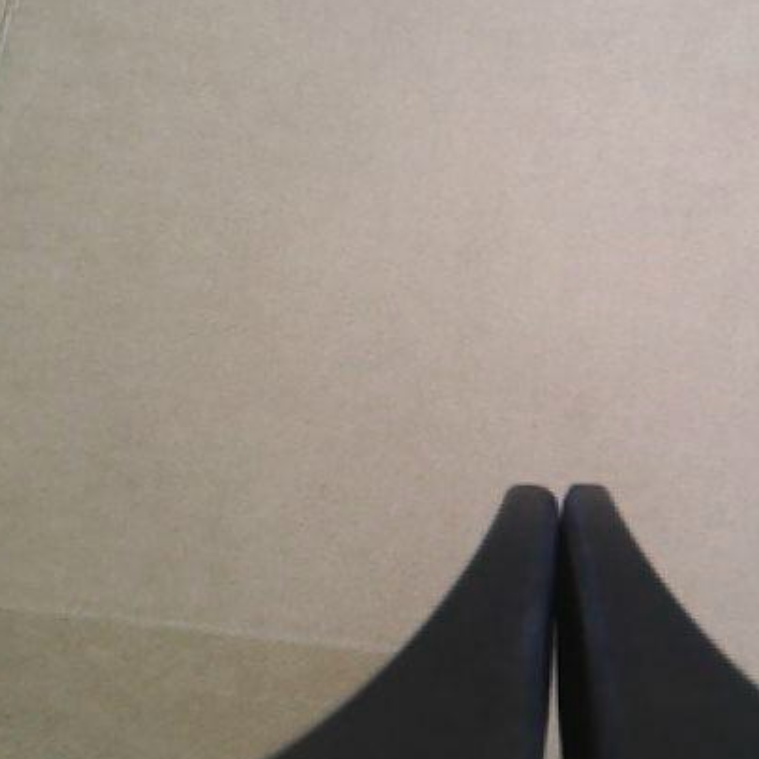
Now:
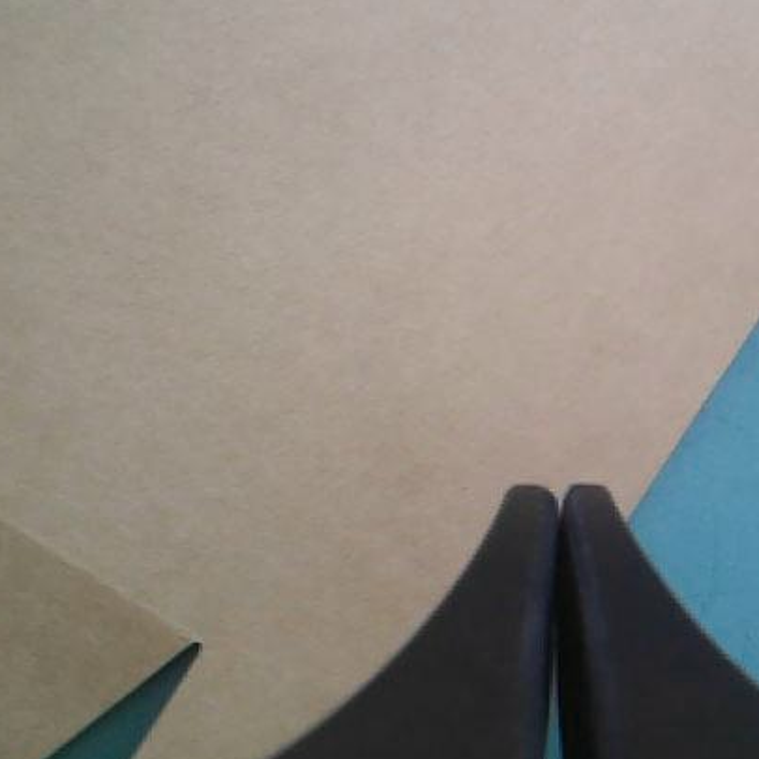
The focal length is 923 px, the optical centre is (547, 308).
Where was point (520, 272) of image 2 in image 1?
[515, 151]
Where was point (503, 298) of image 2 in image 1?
[496, 181]
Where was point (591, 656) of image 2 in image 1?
on the gripper
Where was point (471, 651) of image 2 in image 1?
on the gripper
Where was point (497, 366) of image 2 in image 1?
[491, 257]
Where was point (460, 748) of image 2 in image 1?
on the gripper
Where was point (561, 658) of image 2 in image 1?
on the gripper
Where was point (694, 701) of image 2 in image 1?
on the gripper
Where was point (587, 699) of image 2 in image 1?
on the gripper
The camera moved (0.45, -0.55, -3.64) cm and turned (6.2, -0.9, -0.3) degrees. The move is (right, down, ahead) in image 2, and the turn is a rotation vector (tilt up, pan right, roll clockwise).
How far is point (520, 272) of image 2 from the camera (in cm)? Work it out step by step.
In image 1: (515, 151)
Lens distortion: small
Corrected for the turn = (515, 151) rotated by (-6.2, 0.9, 0.3) degrees = (530, 252)
Shift in y = 252 - 272 = -20 px
Pixels from centre = 252 - 308 = -56 px
Depth = (focal length · move down - pixels from centre · move ahead) / shift = (923 · (-0.55) - (-56) · (-3.64)) / (-20) = (-507.65 - 203.84) / (-20) = -711.49 / (-20) = 35.6 cm
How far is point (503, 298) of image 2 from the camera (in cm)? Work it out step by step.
In image 1: (496, 181)
Lens distortion: small
Corrected for the turn = (496, 181) rotated by (-6.2, 0.9, 0.3) degrees = (511, 281)
Shift in y = 281 - 298 = -17 px
Pixels from centre = 281 - 308 = -27 px
Depth = (focal length · move down - pixels from centre · move ahead) / shift = (923 · (-0.55) - (-27) · (-3.64)) / (-17) = (-507.65 - 98.28) / (-17) = -605.93 / (-17) = 35.6 cm
